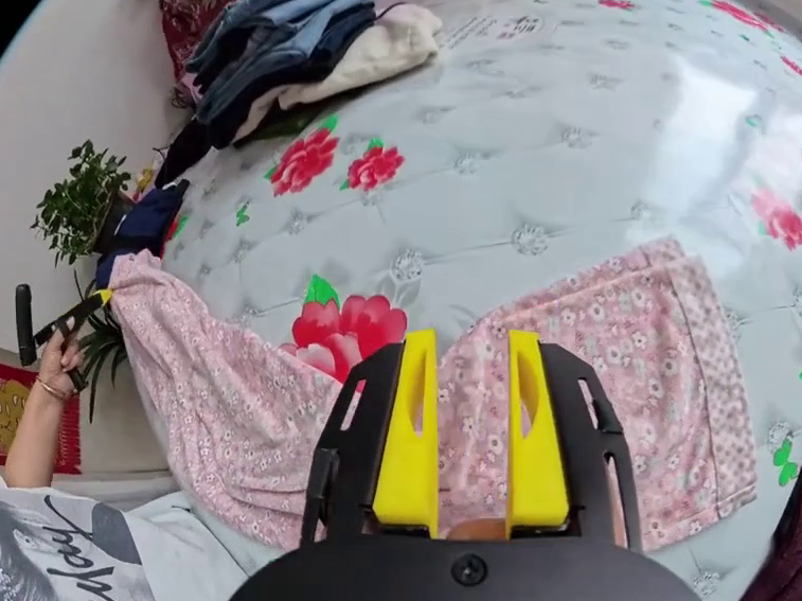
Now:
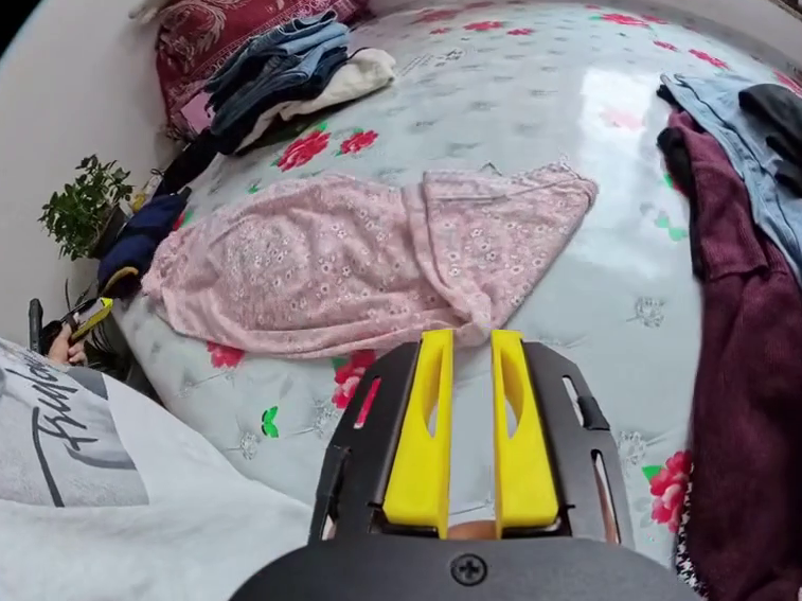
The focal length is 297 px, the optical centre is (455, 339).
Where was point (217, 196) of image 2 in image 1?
[209, 206]
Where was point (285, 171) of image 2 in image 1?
[278, 195]
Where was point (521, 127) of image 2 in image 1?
[639, 205]
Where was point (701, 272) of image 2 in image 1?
[783, 536]
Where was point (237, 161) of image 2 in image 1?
[234, 156]
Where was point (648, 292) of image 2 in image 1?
[718, 562]
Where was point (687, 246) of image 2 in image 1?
[789, 493]
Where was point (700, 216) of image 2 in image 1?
out of view
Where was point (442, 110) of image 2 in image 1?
[507, 129]
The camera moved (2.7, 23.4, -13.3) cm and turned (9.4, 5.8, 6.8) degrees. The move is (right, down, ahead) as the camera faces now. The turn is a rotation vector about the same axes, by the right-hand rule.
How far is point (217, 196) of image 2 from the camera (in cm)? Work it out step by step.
Same point in image 1: (209, 206)
Lens distortion: too large to triangulate
Depth ≈ 57.4 cm
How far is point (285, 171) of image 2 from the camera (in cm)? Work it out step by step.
Same point in image 1: (278, 195)
Lens distortion: too large to triangulate
Depth ≈ 51.1 cm
